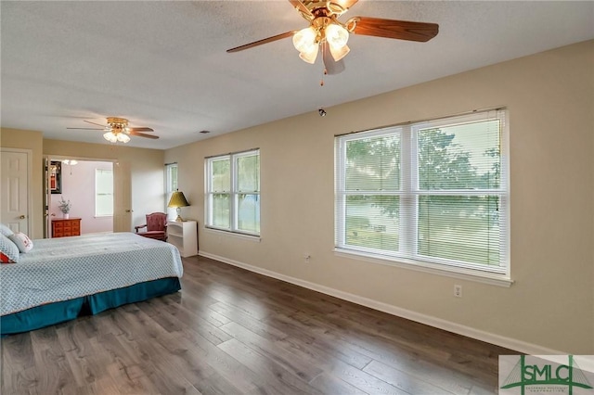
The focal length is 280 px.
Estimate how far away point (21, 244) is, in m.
3.229
